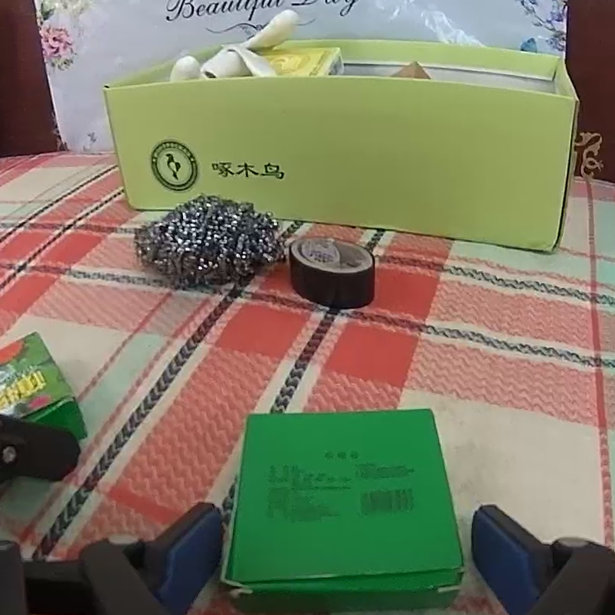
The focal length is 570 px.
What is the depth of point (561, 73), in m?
0.31
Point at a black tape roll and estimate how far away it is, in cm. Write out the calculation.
Location: (332, 271)
Edge pixels: (290, 273), (374, 273)
Span in pixels = 374 − 290 = 84 px
True span ≈ 4.0 cm
Depth = focal length × true span / span in pixels = 570 × 4.0 / 84 = 27.1 cm
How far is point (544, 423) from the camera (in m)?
0.20
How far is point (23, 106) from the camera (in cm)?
49.7
